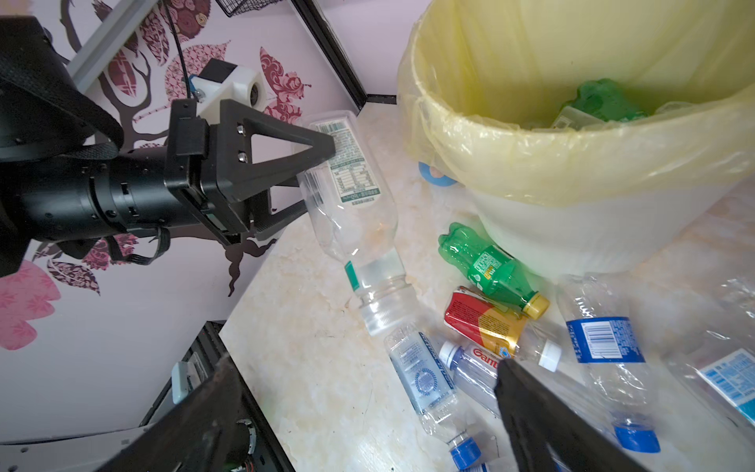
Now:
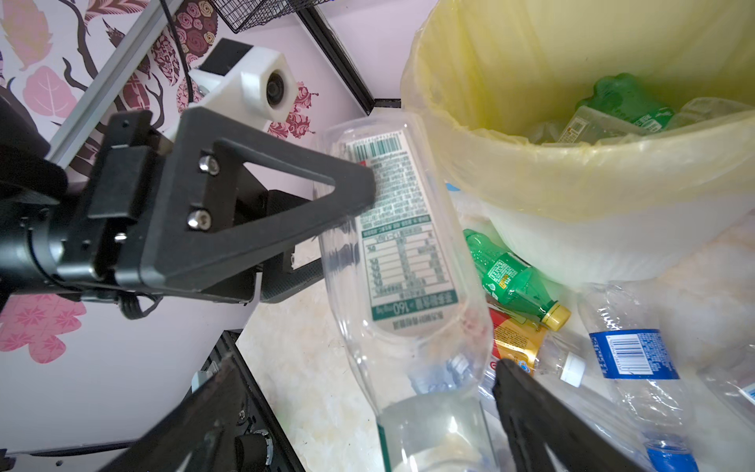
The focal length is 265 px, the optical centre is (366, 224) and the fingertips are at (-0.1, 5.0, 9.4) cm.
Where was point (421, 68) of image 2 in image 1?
[418, 58]
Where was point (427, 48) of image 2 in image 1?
[424, 40]
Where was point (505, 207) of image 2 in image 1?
[494, 194]
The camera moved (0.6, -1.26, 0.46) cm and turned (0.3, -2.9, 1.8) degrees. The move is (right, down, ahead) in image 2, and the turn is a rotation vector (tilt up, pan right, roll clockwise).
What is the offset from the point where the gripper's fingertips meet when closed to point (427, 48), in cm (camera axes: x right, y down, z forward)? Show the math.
In image 1: (424, 40)
Lens distortion: small
Corrected for the turn = (424, 40) rotated by (-0.3, 2.9, -1.8) degrees = (432, 38)
Disparity in y = 38 − 48 = -10 px
Pixels from centre = 38 − 224 = -186 px
Depth = (focal length × move down − pixels from centre × move ahead) ÷ disparity = (265 × (-1.26) − (-186) × 0.46) ÷ (-10) = (-333.9 − (-85.56)) ÷ (-10) = -248.34 ÷ (-10) = 24.8 cm
Right of the camera ≈ 5.7 cm
Down from the camera ≈ -15.4 cm
Offset = (right, down, depth) − fingertips = (5.7, -15.4, 24.8) − (-0.1, 5.0, 9.4) = (5.8, -20.4, 15.4) cm
Is that point where the fingertips would close? no
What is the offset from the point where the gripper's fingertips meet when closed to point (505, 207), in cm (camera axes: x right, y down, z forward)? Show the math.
In image 1: (494, 194)
Lens distortion: small
Corrected for the turn = (494, 194) rotated by (-0.3, 2.9, -1.8) degrees = (510, 190)
Disparity in y = 190 − 207 = -17 px
Pixels from centre = 190 − 224 = -34 px
Depth = (focal length × move down − pixels from centre × move ahead) ÷ disparity = (265 × (-1.26) − (-34) × 0.46) ÷ (-17) = (-333.9 − (-15.64)) ÷ (-17) = -318.26 ÷ (-17) = 18.7 cm
Right of the camera = (x − centre x) × depth ÷ focal length = (505 − 366) × 18.7 ÷ 265 = 9.8 cm
Down from the camera = (y − centre y) × depth ÷ focal length = (207 − 224) × 18.7 ÷ 265 = -1.2 cm
Offset = (right, down, depth) − fingertips = (9.8, -1.2, 18.7) − (-0.1, 5.0, 9.4) = (9.9, -6.2, 9.3) cm
Is that point where the fingertips would close? no
